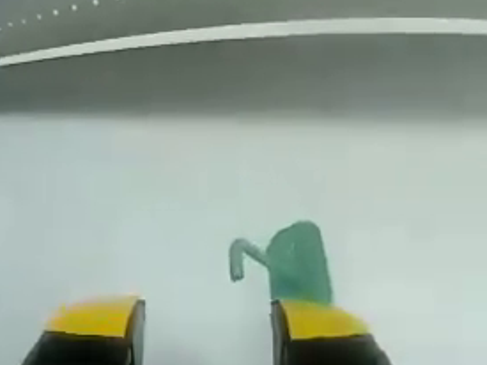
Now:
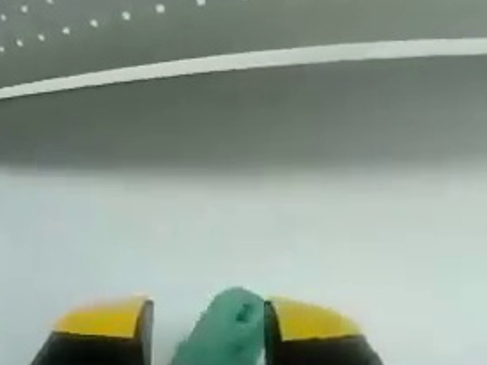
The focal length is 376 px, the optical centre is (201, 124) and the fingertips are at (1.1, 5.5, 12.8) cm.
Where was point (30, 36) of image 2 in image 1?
[86, 0]
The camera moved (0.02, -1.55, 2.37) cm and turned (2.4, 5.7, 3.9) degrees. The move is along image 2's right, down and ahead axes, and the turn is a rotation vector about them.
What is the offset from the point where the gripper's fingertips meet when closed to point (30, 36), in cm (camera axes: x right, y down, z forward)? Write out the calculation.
Match in image 1: (86, 0)
Lens distortion: significant, but it mostly cancels in the depth
Without the rotation = (86, 0) rotated by (-2.4, -5.7, -3.9) degrees = (37, 23)
Shift in y = 23 − 36 = -13 px
Pixels from centre = 23 − 124 = -101 px
Depth = (focal length × move down − pixels from centre × move ahead) ÷ shift = (376 × (-1.55) − (-101) × 2.37) ÷ (-13) = (-582.8 − (-239.37)) ÷ (-13) = -343.43 ÷ (-13) = 26.4 cm
Right of the camera ≈ -13.2 cm
Down from the camera ≈ -6.9 cm
From the fingertips = (right, down, depth) − fingertips = (-13.2, -6.9, 26.4) − (1.1, 5.5, 12.8) = (-14.3, -12.4, 13.6) cm
Would closing now pinch that exact spot? no
